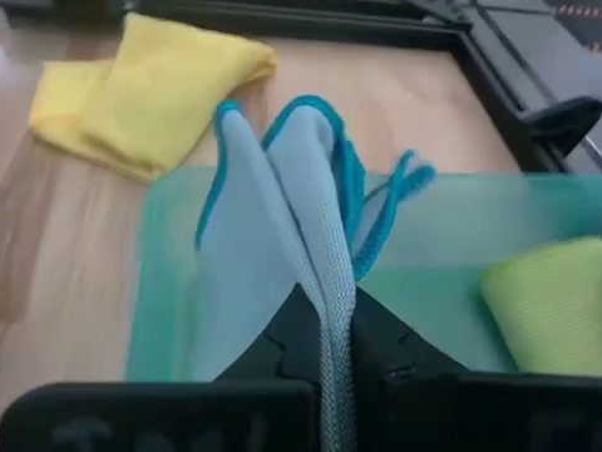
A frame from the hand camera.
> Length of the straight line joining the spot at (317,240) and the lime green towel at (572,308)?
Around 17 centimeters.
> Length of the straight line joining the spot at (281,318) and the light blue microfiber towel at (277,201)?
Around 4 centimeters.
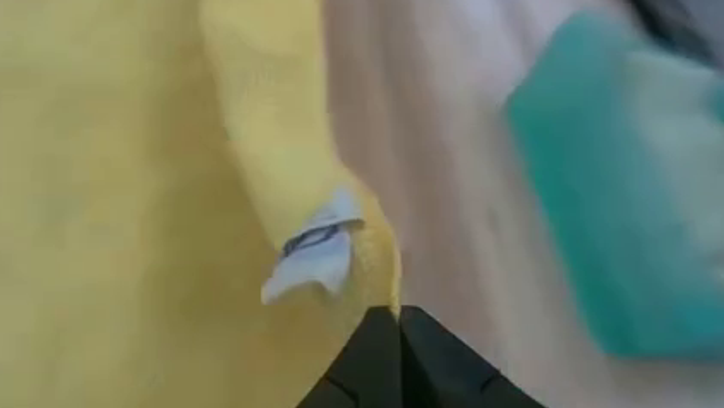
> Length of the straight line joining the spot at (153,151) and the yellow towel at (6,179)?
Around 5 centimeters.
> Length of the straight line joining the spot at (560,153) and the spot at (474,232)?
Around 7 centimeters.
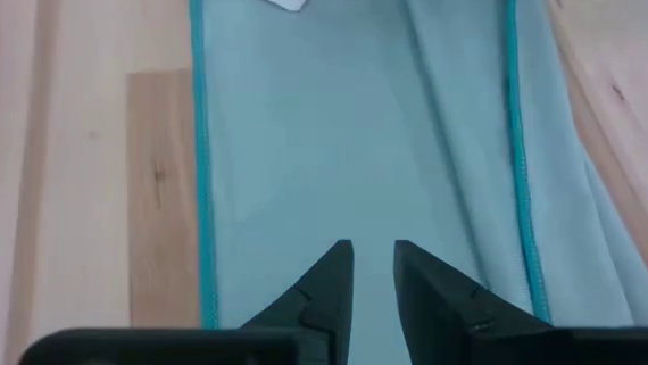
> Length of the straight line joining the spot at (101,69) and the spot at (264,101)?
Around 8 centimeters.
> Length of the straight line joining the spot at (360,162) and the blue towel at (359,131)?
Around 2 centimeters.
